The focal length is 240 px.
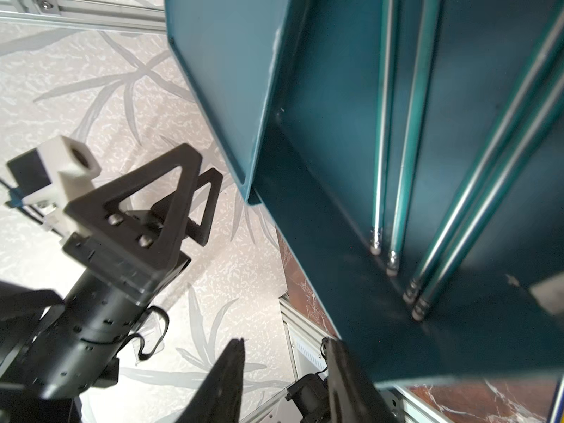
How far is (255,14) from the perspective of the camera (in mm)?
101

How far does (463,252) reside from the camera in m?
0.121

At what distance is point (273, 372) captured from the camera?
769mm

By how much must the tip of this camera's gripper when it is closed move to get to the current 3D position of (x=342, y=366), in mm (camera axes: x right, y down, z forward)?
(17, -5, -19)

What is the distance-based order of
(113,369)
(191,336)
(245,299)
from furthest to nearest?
(245,299) > (191,336) > (113,369)

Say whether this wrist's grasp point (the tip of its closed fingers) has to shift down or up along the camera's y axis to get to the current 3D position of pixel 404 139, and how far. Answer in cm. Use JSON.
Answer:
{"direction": "up", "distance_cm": 8.6}

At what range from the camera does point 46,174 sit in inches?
7.30

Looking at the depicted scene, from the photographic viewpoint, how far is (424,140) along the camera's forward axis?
4.54 inches

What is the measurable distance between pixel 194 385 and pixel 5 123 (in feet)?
2.273

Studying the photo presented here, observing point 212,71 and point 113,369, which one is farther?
point 113,369

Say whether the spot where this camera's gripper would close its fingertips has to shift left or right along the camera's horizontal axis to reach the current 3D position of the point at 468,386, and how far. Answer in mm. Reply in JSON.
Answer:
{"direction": "right", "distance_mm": 233}

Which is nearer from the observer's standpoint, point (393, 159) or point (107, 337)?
point (393, 159)

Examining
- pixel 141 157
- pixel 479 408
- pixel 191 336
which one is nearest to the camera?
pixel 479 408

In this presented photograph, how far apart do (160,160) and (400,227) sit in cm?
15.9

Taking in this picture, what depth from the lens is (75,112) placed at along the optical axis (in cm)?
51.0

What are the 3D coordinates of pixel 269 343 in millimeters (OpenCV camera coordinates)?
(-39, 392, 756)

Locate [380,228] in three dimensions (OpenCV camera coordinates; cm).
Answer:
(6.7, 1.1, 16.0)

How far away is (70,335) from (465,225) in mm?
270

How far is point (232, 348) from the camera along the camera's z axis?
0.284 feet

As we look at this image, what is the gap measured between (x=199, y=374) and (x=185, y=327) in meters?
0.138

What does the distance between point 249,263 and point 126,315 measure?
523 millimetres

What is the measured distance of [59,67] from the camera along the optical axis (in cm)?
49.4

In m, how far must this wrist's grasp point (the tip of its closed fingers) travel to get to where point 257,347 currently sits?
0.731

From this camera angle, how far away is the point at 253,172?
0.145 metres

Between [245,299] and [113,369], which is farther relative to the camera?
[245,299]

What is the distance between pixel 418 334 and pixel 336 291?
52 millimetres

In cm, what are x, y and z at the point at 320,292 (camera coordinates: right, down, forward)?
(2.4, 4.7, 14.9)
